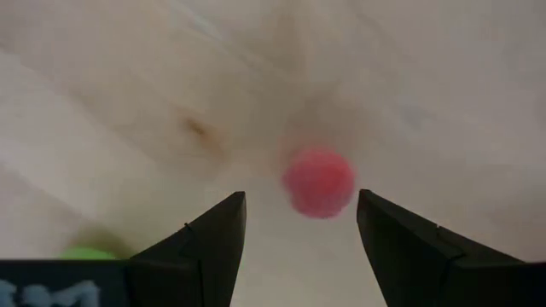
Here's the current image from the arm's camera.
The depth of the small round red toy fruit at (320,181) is 14.1 cm.
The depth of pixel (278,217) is 14.7 cm.
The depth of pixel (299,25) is 11.5 cm.
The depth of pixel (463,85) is 12.8 cm.
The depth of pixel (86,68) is 11.6 cm.
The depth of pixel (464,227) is 15.7 cm.
